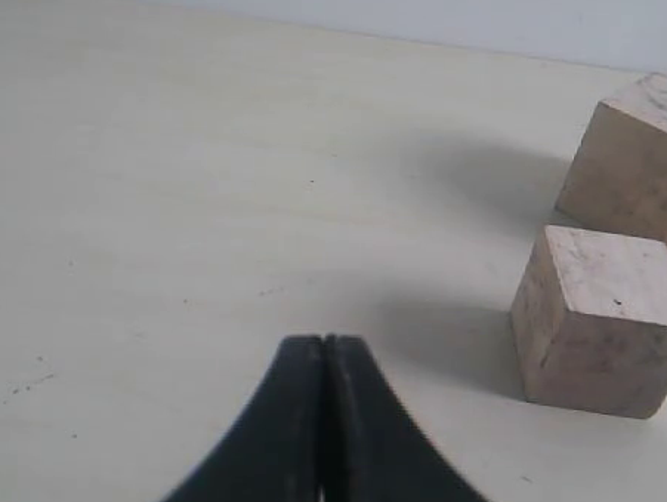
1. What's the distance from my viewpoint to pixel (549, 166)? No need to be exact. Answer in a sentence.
Seen from the camera, pixel (549, 166) lies at a depth of 508 mm.
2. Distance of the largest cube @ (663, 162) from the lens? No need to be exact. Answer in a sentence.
From the viewpoint of this photo, the largest cube @ (663, 162) is 406 mm away.
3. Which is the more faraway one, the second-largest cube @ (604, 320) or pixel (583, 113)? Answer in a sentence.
Of the pair the second-largest cube @ (604, 320) and pixel (583, 113), the one farther out is pixel (583, 113).
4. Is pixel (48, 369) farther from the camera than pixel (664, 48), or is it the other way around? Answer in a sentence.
Given pixel (48, 369) and pixel (664, 48), the farther one from the lens is pixel (664, 48).
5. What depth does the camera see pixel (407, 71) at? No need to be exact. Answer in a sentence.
The distance from the camera to pixel (407, 71) is 606 mm.
